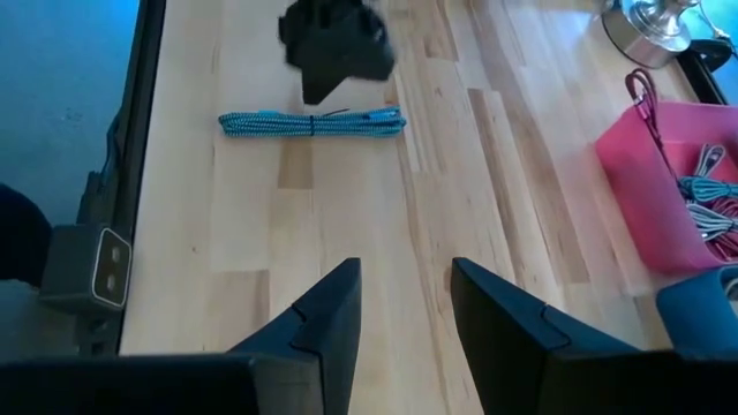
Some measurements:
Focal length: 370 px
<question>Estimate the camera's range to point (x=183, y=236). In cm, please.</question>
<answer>Maybe 28.1 cm.</answer>
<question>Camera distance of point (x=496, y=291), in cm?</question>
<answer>It's 8.1 cm away.</answer>
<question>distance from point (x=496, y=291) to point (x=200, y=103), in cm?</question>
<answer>Looks like 32.6 cm.</answer>
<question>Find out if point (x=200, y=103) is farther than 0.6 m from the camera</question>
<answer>no</answer>
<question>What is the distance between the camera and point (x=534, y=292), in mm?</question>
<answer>Somewhere near 347 mm.</answer>
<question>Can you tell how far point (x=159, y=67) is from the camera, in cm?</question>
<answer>Depth: 33.1 cm.</answer>
